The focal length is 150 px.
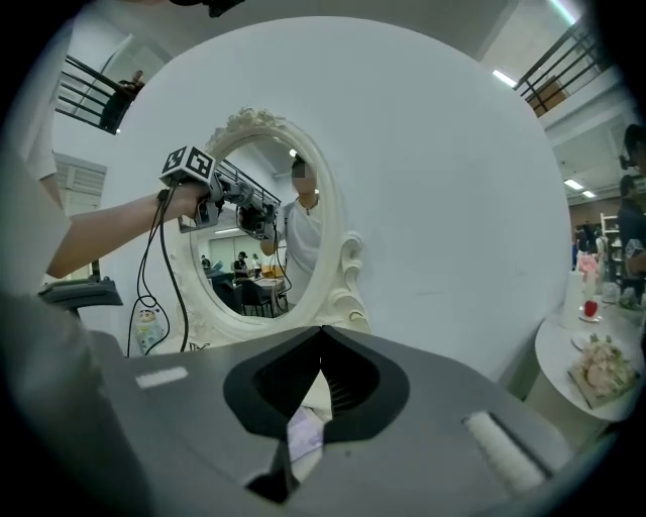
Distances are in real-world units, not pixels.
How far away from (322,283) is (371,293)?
12.2 centimetres

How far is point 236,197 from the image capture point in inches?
13.94

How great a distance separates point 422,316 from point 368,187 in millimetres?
354

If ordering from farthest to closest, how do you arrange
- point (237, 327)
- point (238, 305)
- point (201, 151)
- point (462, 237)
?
point (238, 305), point (237, 327), point (462, 237), point (201, 151)

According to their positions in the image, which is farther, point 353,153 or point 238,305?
point 238,305

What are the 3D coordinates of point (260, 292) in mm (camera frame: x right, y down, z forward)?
(-969, 573, 2237)

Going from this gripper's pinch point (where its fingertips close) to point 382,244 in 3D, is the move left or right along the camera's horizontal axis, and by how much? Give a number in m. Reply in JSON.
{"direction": "right", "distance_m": 0.143}

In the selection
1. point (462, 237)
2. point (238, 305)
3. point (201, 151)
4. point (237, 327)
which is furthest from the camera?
point (238, 305)

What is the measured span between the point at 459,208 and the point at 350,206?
29.8 cm

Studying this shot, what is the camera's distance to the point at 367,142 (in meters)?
0.328

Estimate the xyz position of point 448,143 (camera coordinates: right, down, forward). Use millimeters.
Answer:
(362, -323, 308)

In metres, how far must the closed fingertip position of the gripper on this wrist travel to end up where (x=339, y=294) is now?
0.238

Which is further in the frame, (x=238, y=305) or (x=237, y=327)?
(x=238, y=305)

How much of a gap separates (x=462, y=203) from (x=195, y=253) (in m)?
0.826

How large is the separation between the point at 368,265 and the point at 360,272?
2.5 centimetres

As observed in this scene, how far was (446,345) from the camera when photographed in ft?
1.102

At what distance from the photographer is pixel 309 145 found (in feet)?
1.078

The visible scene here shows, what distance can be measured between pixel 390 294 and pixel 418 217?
0.650ft

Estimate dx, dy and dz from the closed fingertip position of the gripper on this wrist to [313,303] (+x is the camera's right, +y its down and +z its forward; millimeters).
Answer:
(-17, 59, 240)

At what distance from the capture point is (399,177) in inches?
12.85

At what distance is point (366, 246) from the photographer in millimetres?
345

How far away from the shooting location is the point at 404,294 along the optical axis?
34.4 cm

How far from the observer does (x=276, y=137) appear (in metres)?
0.365

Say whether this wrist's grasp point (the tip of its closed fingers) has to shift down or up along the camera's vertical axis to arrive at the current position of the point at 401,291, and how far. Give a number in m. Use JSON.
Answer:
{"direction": "down", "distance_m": 0.035}

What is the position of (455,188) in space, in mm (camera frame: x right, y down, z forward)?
(354, -180, 314)

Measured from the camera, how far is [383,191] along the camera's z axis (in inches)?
13.07
